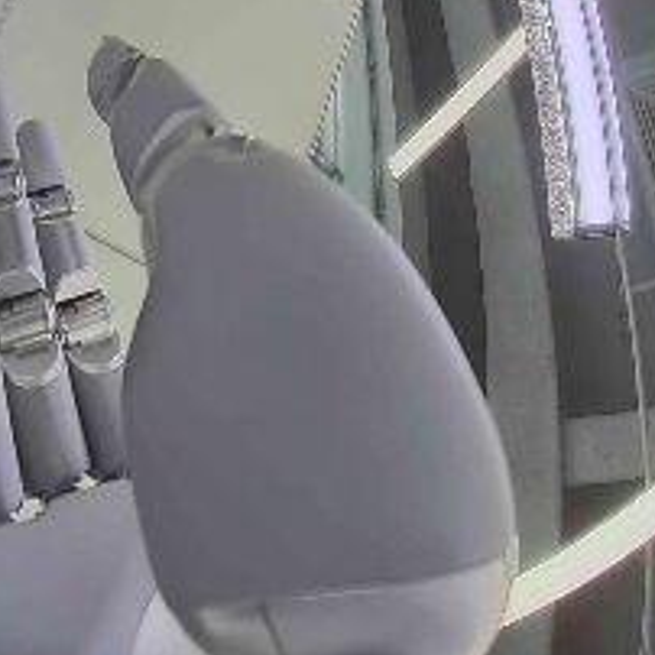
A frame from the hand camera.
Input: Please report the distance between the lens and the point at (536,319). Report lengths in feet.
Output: 7
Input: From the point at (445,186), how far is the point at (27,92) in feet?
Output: 8
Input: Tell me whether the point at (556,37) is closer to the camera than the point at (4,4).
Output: yes
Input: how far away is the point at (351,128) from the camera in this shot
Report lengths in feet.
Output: 9
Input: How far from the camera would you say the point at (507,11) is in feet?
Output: 8
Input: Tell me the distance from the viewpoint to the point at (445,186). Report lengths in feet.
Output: 9
